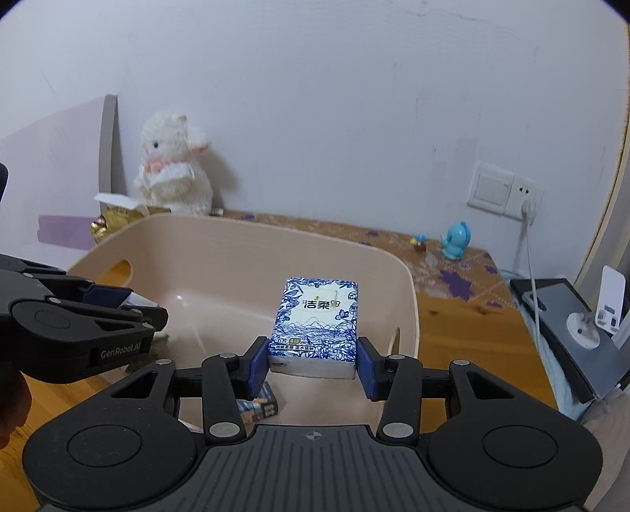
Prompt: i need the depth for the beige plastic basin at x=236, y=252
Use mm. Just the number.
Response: 304

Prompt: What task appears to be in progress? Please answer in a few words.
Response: Moving a tissue pack at a basin

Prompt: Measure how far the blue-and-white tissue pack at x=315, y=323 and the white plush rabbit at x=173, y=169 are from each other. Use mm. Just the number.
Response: 440

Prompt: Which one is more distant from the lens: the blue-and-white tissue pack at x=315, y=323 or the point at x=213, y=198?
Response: point at x=213, y=198

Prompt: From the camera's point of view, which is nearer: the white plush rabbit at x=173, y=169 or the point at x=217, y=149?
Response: white plush rabbit at x=173, y=169

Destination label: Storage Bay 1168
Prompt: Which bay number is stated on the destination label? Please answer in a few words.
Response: Storage Bay 1168

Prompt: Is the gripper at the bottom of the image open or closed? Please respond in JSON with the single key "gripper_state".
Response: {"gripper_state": "closed"}

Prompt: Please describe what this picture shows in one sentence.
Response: A black gripper holds a small patterned packet in front of a beige plastic basin on a wooden table, with a white plush toy and a small blue figurine near the wall behind it.

